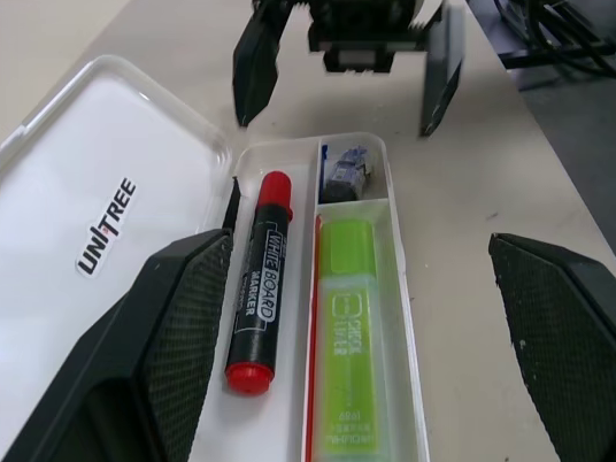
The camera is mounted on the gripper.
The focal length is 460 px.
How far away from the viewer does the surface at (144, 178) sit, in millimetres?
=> 219 millimetres
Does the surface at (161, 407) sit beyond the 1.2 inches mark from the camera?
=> Yes
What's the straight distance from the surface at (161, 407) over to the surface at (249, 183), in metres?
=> 0.218 metres
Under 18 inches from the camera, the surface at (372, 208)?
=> Yes
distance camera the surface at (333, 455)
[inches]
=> 6.2 inches
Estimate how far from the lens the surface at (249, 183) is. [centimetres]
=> 27.6 centimetres
